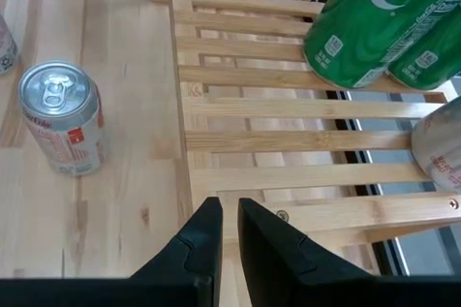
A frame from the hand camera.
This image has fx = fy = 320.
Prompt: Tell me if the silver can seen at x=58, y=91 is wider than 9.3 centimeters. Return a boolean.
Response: False

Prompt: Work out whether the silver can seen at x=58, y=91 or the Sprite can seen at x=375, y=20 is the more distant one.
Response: silver can

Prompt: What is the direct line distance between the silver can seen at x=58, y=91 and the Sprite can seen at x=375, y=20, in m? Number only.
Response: 0.229

